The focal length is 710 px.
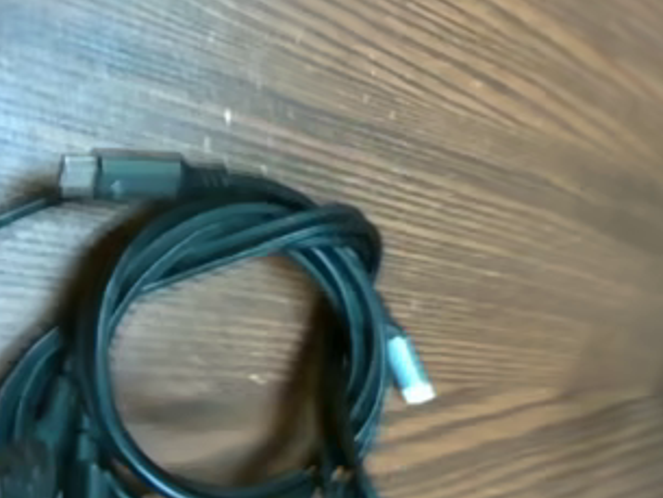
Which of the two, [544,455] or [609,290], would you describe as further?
[609,290]

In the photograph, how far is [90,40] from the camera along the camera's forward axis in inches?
7.50

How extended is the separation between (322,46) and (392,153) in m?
0.045

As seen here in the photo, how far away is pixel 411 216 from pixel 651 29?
0.195 meters

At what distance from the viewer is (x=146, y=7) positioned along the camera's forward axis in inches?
7.81

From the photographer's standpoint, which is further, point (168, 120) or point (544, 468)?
point (544, 468)

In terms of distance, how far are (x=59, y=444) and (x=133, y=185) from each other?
6.7cm

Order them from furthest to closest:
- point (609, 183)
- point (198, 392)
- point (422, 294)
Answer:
point (609, 183) > point (422, 294) > point (198, 392)

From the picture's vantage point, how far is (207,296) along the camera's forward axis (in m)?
0.212

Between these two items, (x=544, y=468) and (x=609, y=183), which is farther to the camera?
(x=609, y=183)

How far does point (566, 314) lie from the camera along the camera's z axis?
1.032 ft

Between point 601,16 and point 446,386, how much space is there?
19.2cm

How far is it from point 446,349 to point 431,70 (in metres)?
0.106

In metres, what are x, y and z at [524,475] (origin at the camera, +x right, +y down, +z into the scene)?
(0.084, 0.098, 0.301)

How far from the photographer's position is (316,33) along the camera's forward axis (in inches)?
9.08

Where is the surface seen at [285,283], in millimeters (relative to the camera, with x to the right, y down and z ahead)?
(-14, 11, 227)

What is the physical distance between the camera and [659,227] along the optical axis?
0.361m

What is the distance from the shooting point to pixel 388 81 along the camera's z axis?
248 millimetres

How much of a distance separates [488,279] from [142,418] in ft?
0.474

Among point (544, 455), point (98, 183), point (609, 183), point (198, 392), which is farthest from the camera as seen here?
point (609, 183)

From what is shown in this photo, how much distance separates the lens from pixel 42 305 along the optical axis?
0.613 feet

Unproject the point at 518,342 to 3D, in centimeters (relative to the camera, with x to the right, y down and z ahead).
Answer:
(8.0, 4.0, 29.5)

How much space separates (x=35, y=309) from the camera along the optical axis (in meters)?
0.186
